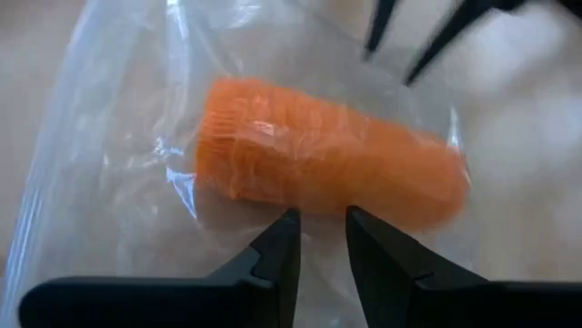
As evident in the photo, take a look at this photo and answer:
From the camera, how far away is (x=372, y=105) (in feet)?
0.588

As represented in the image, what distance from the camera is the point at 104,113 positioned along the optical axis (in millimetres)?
122

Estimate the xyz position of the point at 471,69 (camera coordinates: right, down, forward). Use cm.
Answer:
(14.4, -7.8, 23.6)

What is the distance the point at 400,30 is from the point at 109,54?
19.5cm

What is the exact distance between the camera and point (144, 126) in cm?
12.6

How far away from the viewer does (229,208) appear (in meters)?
0.124

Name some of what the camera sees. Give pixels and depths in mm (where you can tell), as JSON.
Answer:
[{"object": "clear plastic bag", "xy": [109, 182]}, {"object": "roll", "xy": [328, 168], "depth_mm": 102}]

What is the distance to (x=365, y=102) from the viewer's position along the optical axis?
0.584ft

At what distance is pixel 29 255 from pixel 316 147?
101 mm

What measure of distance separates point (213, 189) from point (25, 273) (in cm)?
6.5

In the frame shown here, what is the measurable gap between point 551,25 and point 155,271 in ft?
1.512

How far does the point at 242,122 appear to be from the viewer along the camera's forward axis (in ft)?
0.321

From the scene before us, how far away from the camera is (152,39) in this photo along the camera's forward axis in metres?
0.144

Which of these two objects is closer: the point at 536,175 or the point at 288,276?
the point at 288,276

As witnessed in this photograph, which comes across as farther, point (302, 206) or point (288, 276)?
point (302, 206)

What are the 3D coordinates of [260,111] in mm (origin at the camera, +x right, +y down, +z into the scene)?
(-11, -19, 101)

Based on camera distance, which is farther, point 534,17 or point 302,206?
point 534,17

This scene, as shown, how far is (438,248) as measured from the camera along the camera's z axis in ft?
0.507
